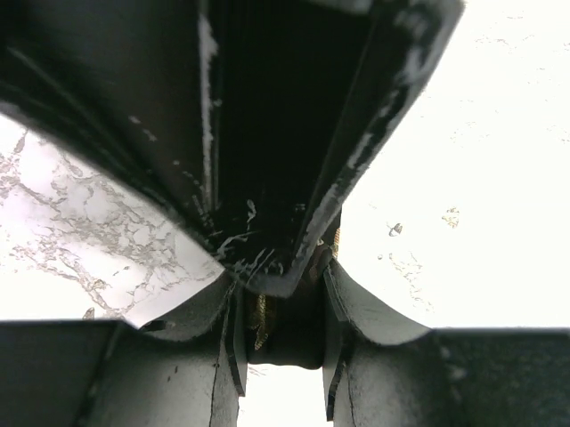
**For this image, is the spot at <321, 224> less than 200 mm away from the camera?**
Yes

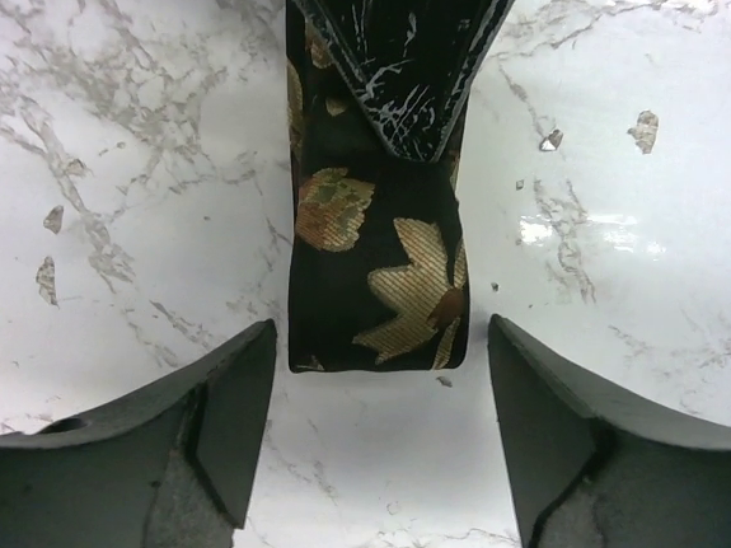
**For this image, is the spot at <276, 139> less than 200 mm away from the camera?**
Yes

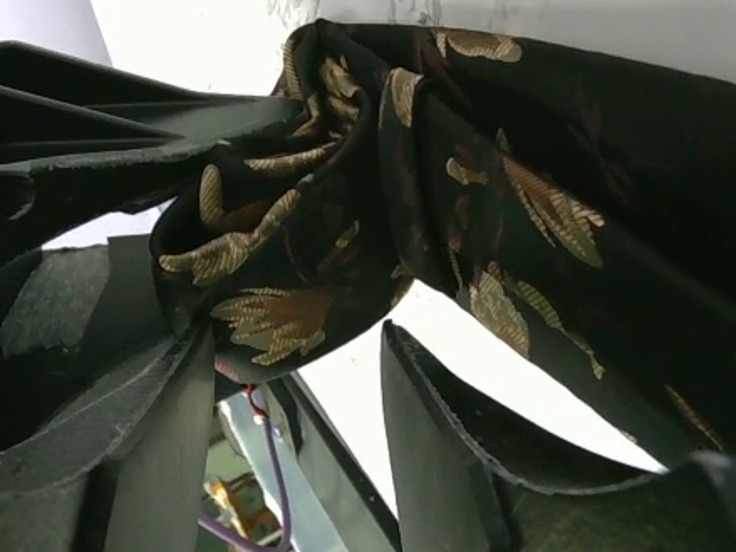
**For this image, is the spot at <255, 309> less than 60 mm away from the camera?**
No

